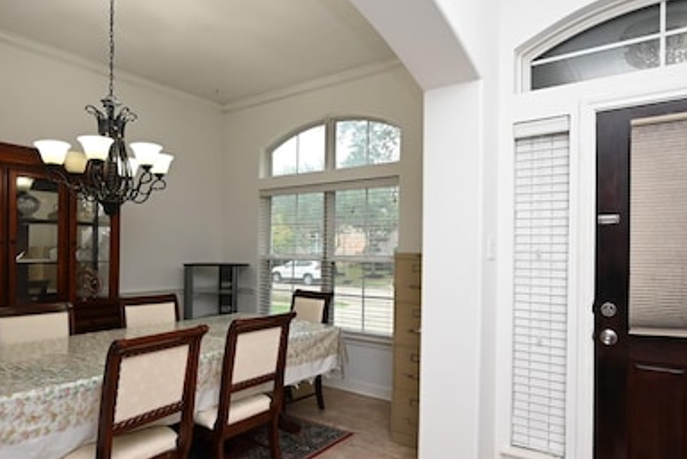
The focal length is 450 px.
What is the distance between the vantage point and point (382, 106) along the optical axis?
4200mm

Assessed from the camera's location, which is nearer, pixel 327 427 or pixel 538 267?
pixel 538 267

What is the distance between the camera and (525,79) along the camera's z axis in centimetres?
260

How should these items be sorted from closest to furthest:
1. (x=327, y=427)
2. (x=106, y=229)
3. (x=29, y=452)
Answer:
(x=29, y=452) < (x=327, y=427) < (x=106, y=229)

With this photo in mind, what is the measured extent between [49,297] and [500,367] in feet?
11.2

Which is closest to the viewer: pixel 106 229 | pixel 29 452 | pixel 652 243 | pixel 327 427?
pixel 29 452

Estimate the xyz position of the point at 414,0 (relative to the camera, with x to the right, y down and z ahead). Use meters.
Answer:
(0.29, -0.92, 1.87)

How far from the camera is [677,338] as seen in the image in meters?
2.03

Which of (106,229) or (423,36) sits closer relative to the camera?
(423,36)

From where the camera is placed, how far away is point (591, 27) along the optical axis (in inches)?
96.0

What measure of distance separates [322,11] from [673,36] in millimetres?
2195

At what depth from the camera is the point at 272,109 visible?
16.5 feet

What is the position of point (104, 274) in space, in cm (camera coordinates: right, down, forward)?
(-209, 41, 396)

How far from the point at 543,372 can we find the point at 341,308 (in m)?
2.33

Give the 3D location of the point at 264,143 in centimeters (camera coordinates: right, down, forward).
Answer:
(-86, -93, 506)

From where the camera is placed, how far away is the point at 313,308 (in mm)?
3844

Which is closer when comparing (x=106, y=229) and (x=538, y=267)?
(x=538, y=267)

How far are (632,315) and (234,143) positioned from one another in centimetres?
441

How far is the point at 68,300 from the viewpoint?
361cm

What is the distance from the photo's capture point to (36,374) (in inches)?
79.6

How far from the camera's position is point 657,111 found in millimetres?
2135

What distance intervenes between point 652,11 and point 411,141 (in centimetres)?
198

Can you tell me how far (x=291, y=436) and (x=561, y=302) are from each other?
207 cm
